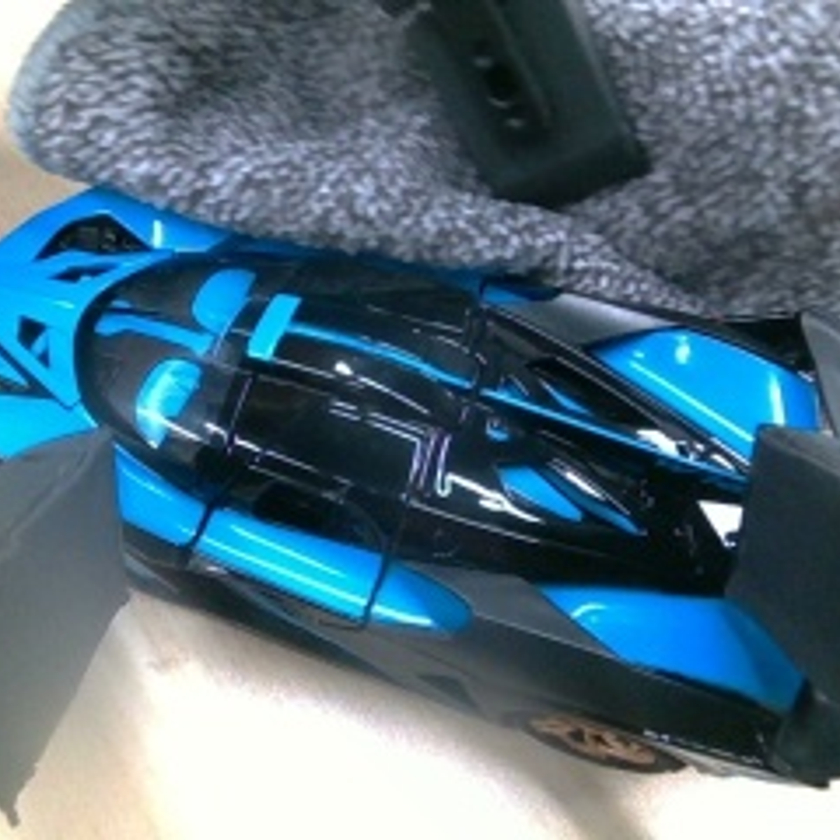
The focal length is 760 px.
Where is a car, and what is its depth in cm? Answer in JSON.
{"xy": [435, 449], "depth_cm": 9.7}
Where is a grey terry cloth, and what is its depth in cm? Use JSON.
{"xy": [250, 110], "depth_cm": 13.0}
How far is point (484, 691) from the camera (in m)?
0.10
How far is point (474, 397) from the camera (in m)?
0.10
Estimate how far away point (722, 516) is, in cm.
9.8
